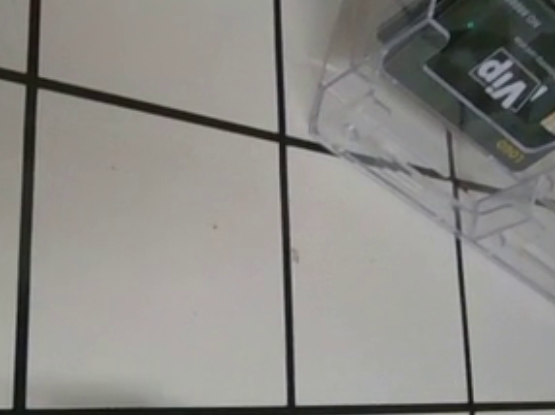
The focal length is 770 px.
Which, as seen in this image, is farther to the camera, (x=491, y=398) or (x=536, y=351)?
(x=536, y=351)

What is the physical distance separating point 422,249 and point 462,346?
0.045m

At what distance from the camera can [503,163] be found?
13.23 inches

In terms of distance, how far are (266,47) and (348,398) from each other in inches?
5.35

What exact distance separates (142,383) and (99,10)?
122mm

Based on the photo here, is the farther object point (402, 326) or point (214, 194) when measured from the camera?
point (402, 326)

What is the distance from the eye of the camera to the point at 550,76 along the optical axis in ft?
1.005

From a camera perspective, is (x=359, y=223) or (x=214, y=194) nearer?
(x=214, y=194)

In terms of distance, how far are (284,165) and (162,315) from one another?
0.080 m

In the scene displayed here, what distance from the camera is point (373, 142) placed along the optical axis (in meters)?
0.323

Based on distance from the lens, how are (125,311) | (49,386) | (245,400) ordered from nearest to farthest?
(49,386) → (125,311) → (245,400)

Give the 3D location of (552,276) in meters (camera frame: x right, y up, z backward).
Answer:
(0.132, -0.034, -0.387)

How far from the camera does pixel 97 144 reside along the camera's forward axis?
24.0 centimetres

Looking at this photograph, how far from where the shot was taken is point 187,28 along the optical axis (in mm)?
274

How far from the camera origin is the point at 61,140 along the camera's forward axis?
0.761 ft

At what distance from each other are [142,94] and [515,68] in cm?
14.3

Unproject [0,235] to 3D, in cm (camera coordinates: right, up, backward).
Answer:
(-7.9, -0.8, -21.3)

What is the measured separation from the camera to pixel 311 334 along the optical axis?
28.1 cm

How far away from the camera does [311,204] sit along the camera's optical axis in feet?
0.967

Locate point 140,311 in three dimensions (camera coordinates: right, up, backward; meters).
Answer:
(-0.043, -0.033, -0.237)

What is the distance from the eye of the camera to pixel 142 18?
0.860 feet

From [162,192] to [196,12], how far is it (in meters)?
0.071

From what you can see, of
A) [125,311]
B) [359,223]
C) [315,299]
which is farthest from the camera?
[359,223]
